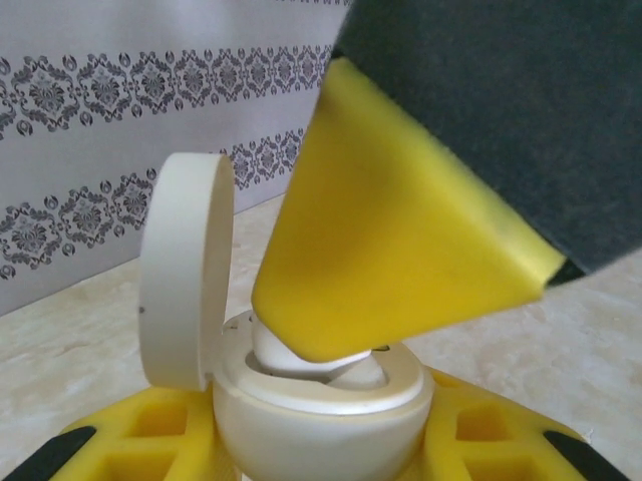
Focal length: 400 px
Depth check: is the spot at pixel (x=27, y=44) in front of the spot at pixel (x=227, y=57) from the camera's point of view?
Answer:
Yes.
How far is the spot at pixel (x=186, y=382) to the spot at pixel (x=227, y=57)? Give it in cm.
Answer:
About 57.3 centimetres.
how far is it the spot at pixel (x=27, y=44) to the spot at pixel (x=43, y=313)
Give it in cm.
Answer:
About 26.2 centimetres.
What distance is the spot at pixel (x=103, y=338) from the camera at? Give it in cm.
Answer:
About 36.1 centimetres.
depth of the spot at pixel (x=43, y=313)
Give it in cm.
Answer:
About 40.1 centimetres.
Between the spot at pixel (x=623, y=315) and the spot at pixel (x=424, y=251), how far is it? Give it in cm.
Answer:
About 41.7 centimetres.
Is the spot at pixel (x=186, y=382) or the spot at pixel (x=623, y=315) the nearer one?
Answer:
The spot at pixel (x=186, y=382).
From this vantage point, how far off is the spot at pixel (x=424, y=251)? Give it in cm.
Answer:
About 4.3 centimetres.
